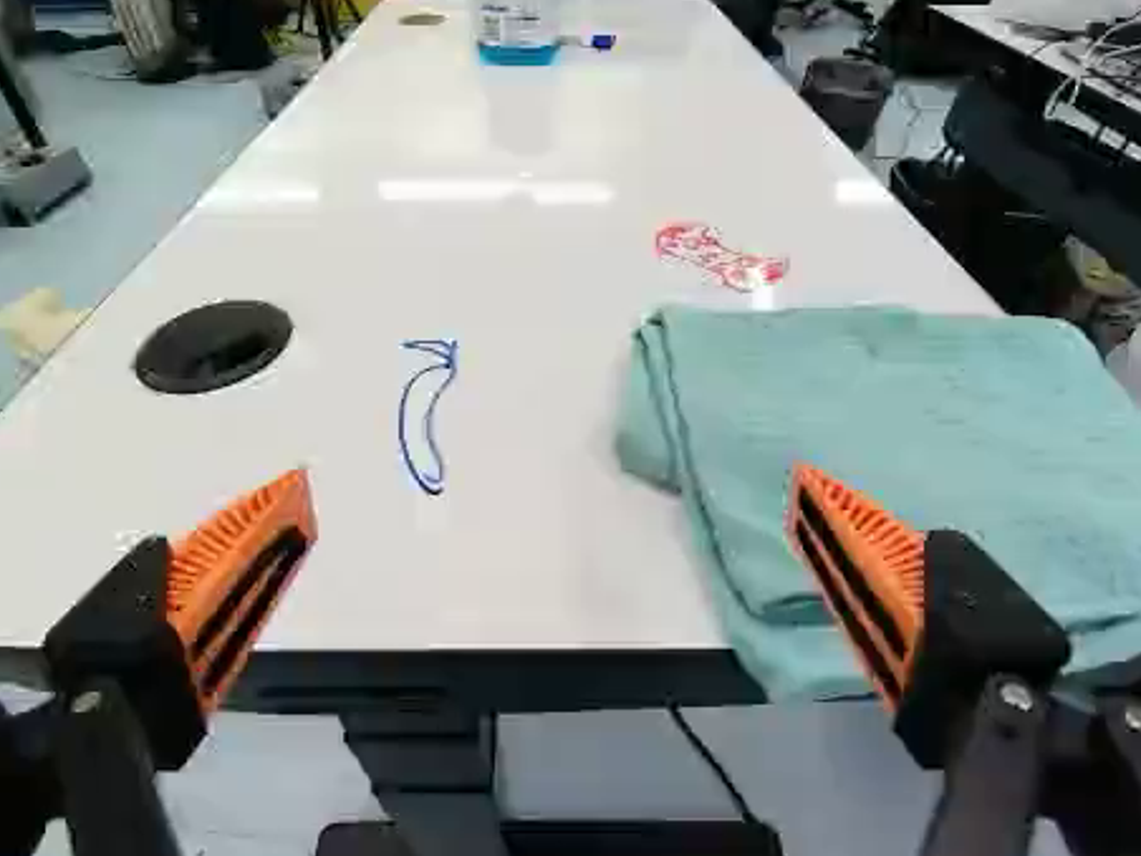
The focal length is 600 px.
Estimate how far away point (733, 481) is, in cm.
26.4
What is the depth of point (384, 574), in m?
0.253
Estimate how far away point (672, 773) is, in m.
0.821
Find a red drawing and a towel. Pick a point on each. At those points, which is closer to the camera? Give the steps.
Red drawing: at (685, 241), depth ≈ 46.0 cm
Towel: at (983, 428), depth ≈ 28.9 cm
Compare the depths: 28.9 < 46.0
Closer: towel
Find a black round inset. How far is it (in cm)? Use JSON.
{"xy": [213, 347], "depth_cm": 36.5}
